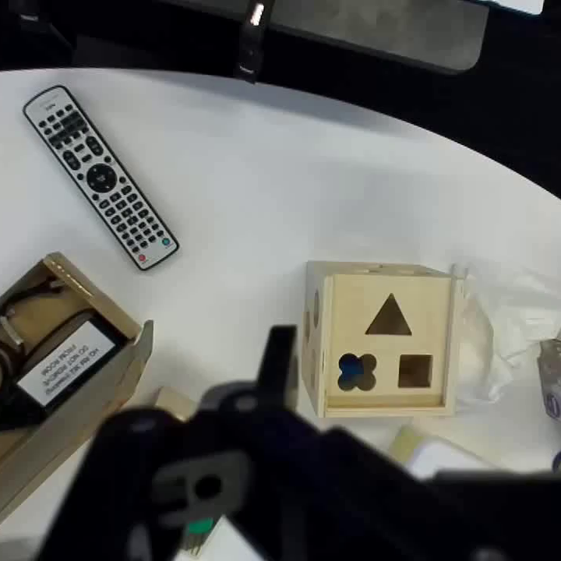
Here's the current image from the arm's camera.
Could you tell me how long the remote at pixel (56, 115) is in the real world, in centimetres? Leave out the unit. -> 20.6
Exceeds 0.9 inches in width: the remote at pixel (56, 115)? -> yes
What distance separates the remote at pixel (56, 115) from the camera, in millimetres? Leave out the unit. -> 584
